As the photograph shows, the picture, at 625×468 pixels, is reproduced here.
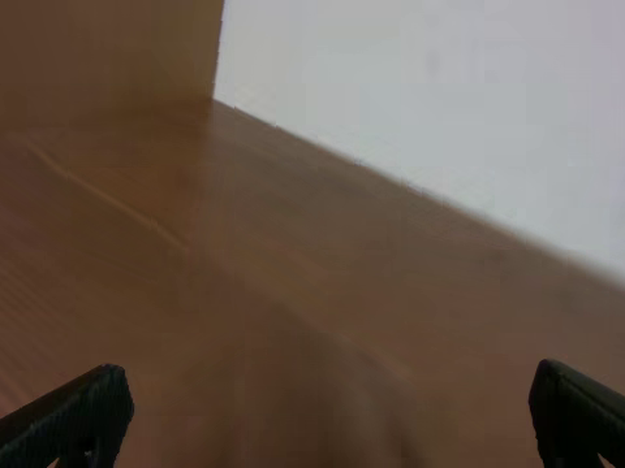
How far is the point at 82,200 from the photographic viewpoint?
421 millimetres

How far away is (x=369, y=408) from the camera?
29.4 centimetres

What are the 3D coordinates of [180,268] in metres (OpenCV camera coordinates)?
(-0.115, 0.030, 0.371)

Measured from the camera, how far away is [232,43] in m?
0.708

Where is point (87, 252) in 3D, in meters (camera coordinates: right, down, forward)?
(-0.191, 0.016, 0.362)

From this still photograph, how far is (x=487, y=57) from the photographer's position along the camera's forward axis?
0.525 metres

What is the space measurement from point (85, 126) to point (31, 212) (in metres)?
0.216

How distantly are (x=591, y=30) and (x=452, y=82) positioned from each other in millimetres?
160

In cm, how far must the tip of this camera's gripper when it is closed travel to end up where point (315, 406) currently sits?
20.9

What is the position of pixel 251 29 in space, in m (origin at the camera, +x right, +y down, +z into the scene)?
(-0.097, -0.329, 0.679)

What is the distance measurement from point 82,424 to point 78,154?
1.628 ft

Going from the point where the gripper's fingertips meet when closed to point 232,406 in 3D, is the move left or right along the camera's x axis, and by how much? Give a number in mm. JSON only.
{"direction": "left", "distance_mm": 53}

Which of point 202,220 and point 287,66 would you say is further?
point 287,66

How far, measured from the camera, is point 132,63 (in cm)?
60.6

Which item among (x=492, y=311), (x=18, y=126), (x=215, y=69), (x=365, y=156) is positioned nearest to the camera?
(x=492, y=311)

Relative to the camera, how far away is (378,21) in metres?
0.577

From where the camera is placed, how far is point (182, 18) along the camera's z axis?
2.108 ft

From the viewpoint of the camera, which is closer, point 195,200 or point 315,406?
point 315,406

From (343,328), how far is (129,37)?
0.505 m

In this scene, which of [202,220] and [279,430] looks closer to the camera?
[279,430]

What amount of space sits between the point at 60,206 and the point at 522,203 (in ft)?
1.804

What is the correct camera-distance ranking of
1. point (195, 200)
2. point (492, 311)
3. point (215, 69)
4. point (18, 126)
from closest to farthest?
point (492, 311) → point (195, 200) → point (18, 126) → point (215, 69)

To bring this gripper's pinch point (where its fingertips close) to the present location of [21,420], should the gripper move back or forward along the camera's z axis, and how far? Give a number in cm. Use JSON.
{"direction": "back", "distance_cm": 2.8}

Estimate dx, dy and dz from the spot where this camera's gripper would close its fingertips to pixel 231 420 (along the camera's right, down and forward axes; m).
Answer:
(-0.052, 0.083, 0.169)

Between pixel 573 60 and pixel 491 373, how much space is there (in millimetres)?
379

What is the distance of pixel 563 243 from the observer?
0.558m

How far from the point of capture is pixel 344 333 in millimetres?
350
